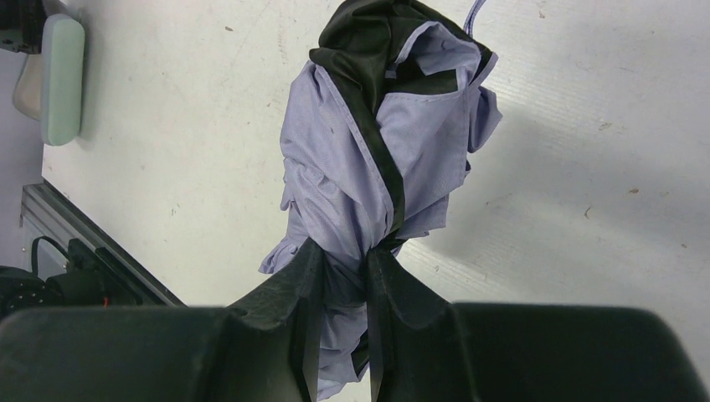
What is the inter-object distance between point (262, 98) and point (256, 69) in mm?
31

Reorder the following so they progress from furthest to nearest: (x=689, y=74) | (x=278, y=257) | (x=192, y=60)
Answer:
(x=192, y=60) → (x=689, y=74) → (x=278, y=257)

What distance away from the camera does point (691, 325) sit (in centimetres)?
22.6

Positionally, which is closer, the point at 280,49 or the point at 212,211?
the point at 280,49

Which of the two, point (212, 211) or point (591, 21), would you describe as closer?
point (591, 21)

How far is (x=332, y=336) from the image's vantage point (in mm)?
130

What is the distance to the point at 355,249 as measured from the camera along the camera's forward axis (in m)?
0.121

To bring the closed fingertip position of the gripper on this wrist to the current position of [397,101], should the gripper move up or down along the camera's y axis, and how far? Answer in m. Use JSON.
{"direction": "up", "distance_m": 0.049}

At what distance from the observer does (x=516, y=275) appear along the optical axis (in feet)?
0.898

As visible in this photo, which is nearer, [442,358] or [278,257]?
[442,358]

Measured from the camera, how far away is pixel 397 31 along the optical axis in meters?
0.114

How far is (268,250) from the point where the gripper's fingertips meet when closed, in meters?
0.264

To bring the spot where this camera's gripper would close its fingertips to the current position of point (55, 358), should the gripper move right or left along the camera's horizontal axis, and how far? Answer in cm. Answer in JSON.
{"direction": "left", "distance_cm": 2.2}

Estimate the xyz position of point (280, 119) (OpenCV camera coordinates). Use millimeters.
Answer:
(-73, -82, 368)

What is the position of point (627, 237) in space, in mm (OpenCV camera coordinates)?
(182, 24, 237)

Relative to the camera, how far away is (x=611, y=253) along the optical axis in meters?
0.243

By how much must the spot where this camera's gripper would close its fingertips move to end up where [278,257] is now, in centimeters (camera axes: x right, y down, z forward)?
(-2.7, 0.5, -0.3)

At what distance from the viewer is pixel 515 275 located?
10.80 inches

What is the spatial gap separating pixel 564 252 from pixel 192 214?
402 mm

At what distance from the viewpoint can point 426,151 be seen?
12.0cm

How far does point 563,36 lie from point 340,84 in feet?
0.688

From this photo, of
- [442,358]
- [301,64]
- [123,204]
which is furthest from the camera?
[123,204]

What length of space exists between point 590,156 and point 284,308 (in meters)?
0.246

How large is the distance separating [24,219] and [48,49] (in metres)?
0.386

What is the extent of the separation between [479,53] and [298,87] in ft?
0.203

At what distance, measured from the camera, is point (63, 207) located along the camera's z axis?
0.628 meters

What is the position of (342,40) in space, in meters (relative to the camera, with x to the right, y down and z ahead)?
(-0.003, -0.052, 0.118)
